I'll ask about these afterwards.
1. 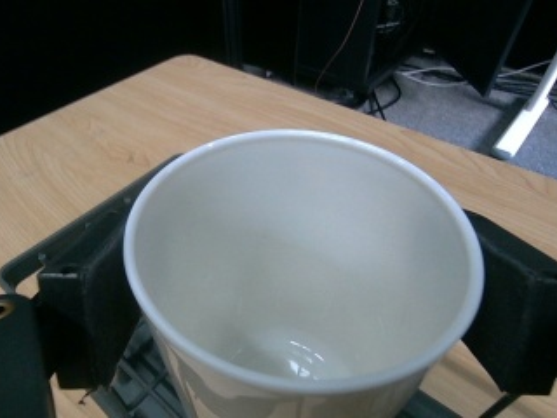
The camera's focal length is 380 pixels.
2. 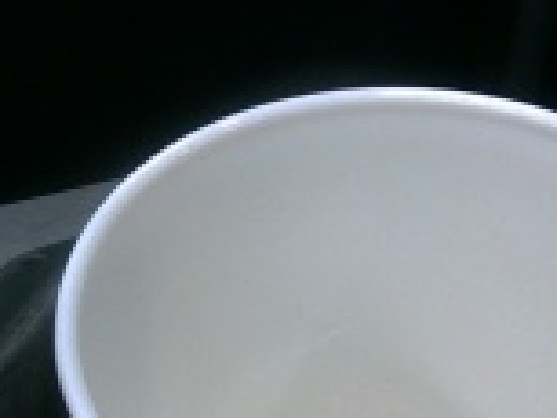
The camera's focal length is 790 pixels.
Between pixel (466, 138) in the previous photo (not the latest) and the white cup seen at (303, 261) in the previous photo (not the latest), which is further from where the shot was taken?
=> pixel (466, 138) in the previous photo (not the latest)
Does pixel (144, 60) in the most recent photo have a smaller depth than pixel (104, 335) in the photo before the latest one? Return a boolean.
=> False
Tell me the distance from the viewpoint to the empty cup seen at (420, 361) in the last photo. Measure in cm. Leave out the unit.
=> 12.1
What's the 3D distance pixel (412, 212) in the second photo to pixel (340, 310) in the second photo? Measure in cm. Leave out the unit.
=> 1.9
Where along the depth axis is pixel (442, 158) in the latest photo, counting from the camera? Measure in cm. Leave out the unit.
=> 10.1
